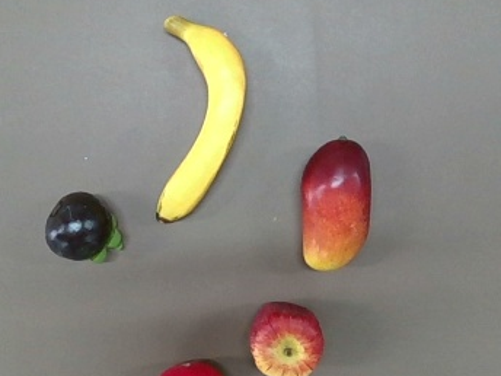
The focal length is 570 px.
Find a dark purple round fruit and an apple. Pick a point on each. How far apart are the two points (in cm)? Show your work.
Dark purple round fruit: pixel (77, 226), depth ≈ 49.6 cm
Apple: pixel (286, 340), depth ≈ 49.9 cm
Offset across the image ≈ 20.9 cm
Depth offset = 49.9 - 49.6 = 0.3 cm
Distance = √(offset across the image² + depth offset²) = √(20.9² + 0.3²) = 20.9 cm
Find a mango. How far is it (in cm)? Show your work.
Position in the image: (335, 206)
Edge pixels: (335, 140), (335, 268)
Apparent span = 268 - 140 = 128 px
True span ≈ 11.6 cm
Depth = focal length × true span / apparent span = 570 × 11.6 / 128 = 51.7 cm
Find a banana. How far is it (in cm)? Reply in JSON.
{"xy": [207, 120], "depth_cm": 50.9}
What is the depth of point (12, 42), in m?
0.537
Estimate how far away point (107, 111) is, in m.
0.542
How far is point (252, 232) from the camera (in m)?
0.551
